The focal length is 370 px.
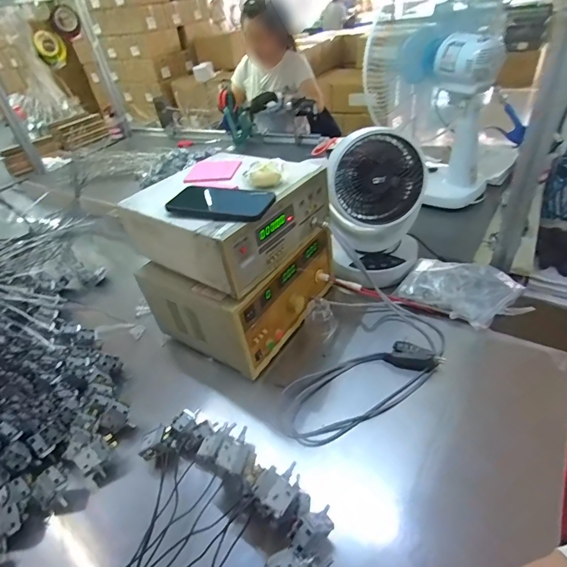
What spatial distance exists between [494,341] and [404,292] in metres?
0.184

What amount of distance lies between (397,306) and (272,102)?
1.243 metres

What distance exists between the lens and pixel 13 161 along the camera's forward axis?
1.803 metres

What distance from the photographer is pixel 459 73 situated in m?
0.847

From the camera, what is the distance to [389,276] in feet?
2.640

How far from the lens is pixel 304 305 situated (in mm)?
736

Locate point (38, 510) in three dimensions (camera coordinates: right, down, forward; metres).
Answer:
(-0.356, 0.330, 0.536)

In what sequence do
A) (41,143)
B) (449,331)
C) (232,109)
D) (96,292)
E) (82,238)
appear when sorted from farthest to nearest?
1. (41,143)
2. (232,109)
3. (82,238)
4. (96,292)
5. (449,331)

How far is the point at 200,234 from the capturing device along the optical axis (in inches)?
21.00

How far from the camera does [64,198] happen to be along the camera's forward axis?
4.708ft

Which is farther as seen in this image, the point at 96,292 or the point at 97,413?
the point at 96,292

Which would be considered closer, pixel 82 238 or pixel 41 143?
pixel 82 238

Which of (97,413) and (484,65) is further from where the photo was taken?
(484,65)

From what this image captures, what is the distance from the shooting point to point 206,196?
58.9 cm

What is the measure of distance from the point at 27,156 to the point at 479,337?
199.2 cm

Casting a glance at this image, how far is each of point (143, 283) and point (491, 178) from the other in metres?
1.024

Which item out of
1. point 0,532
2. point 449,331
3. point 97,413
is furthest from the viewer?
point 449,331

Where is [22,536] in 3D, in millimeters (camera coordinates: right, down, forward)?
(-368, 356, 520)

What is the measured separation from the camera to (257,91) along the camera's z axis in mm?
1803

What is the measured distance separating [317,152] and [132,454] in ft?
4.094

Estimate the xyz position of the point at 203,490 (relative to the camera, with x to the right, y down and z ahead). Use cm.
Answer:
(-11.3, 29.1, 52.1)

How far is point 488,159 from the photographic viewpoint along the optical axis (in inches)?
50.60

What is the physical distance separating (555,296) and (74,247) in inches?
54.11
